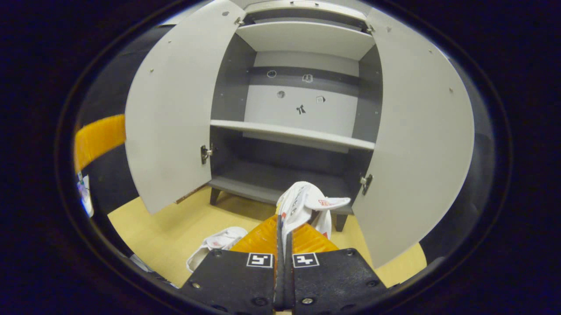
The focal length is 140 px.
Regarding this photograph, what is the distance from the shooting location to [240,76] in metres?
0.456

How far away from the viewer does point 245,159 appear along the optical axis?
608mm

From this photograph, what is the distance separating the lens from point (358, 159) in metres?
0.395

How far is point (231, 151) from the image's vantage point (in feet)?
1.723

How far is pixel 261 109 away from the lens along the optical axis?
59.1cm

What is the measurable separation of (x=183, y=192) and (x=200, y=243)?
0.172 m

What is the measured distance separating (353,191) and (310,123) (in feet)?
1.171

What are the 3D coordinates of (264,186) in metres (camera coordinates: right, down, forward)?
(-0.049, 0.087, 0.412)

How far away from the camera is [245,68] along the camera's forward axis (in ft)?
1.527

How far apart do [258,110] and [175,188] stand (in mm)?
499

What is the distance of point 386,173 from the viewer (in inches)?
8.76

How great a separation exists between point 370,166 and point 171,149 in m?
0.476

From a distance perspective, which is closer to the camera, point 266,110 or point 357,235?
point 357,235

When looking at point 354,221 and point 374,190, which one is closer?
point 374,190

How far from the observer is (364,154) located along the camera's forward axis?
347mm

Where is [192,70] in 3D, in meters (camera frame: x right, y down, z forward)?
(-0.219, -0.254, 0.220)

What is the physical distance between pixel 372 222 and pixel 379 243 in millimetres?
60

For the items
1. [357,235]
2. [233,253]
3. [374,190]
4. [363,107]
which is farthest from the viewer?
[363,107]

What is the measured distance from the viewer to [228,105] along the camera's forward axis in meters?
0.445

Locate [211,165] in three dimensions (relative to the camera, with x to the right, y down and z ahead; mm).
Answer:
(-223, 15, 409)

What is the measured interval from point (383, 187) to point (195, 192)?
632mm

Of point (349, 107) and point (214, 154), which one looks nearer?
point (214, 154)

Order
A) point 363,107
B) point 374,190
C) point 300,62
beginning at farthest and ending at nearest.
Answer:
1. point 300,62
2. point 363,107
3. point 374,190
